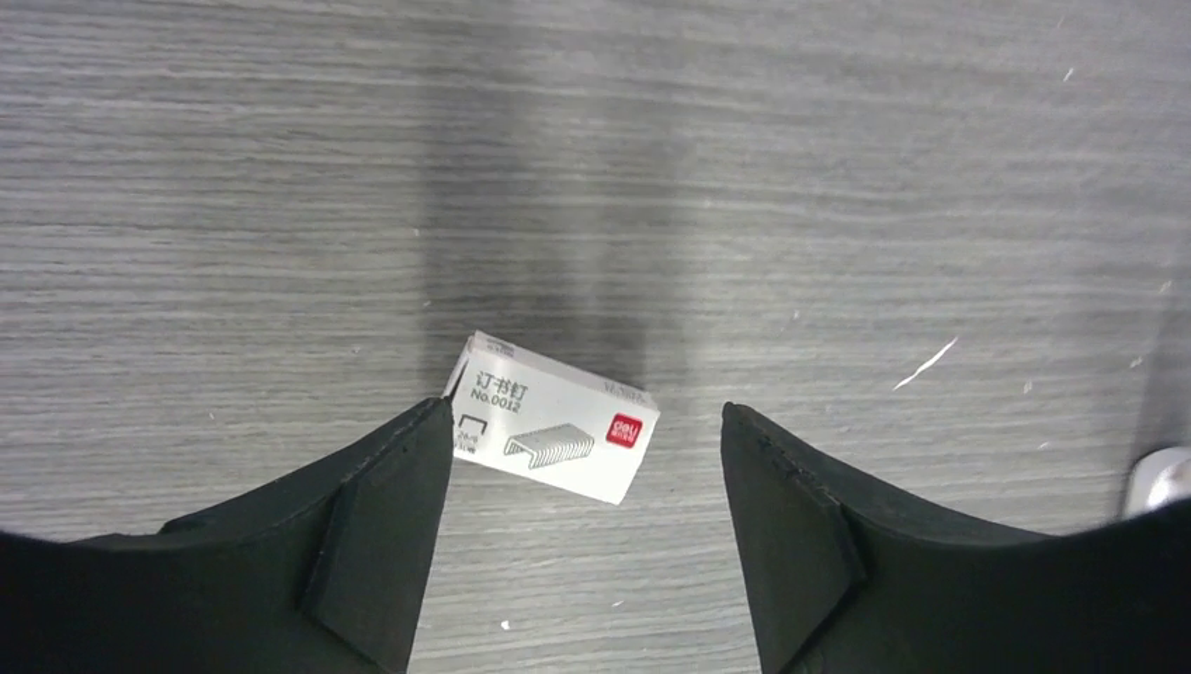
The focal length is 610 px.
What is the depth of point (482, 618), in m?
0.192
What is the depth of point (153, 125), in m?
0.142
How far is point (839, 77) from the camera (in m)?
0.167
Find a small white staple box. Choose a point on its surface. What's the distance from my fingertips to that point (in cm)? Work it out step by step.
Where the fingertips would meet: pixel (585, 413), depth: about 14.9 cm
Small white staple box: pixel (556, 424), depth: about 16.2 cm
Ahead = object depth - fingertip depth = 16.2 - 14.9 = 1.3 cm
Right of the fingertips: about -0.8 cm
Down from the fingertips: about 0.4 cm
Distance = sqrt(ahead^2 + right^2 + down^2) = sqrt(1.3^2 + (-0.8)^2 + 0.4^2) = 1.6 cm
